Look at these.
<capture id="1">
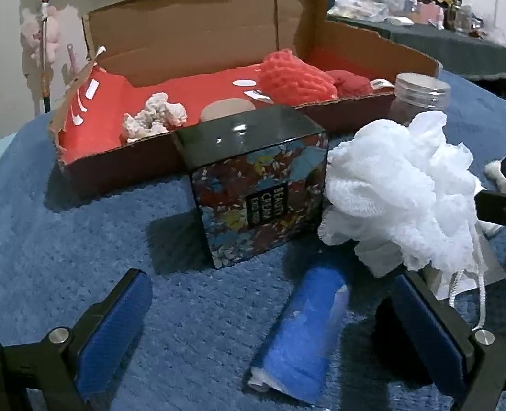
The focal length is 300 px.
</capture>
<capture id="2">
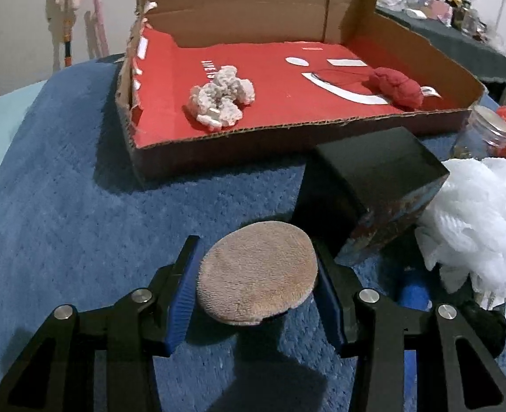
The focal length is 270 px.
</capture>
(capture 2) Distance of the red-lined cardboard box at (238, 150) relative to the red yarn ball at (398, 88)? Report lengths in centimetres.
That's roughly 21.4 centimeters.
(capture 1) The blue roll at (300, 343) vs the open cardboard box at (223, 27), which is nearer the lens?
Closer: the blue roll
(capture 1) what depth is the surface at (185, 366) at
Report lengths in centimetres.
Depth: 11.2 centimeters.
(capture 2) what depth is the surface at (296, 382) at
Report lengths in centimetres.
That's 10.8 centimeters.
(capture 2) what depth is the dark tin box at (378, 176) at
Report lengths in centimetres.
Roughly 10.6 centimeters from the viewpoint.
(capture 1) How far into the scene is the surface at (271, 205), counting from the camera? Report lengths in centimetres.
The surface at (271, 205) sits about 14.3 centimeters away.
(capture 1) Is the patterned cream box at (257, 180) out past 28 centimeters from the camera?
no
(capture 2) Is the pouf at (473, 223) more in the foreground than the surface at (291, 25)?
yes
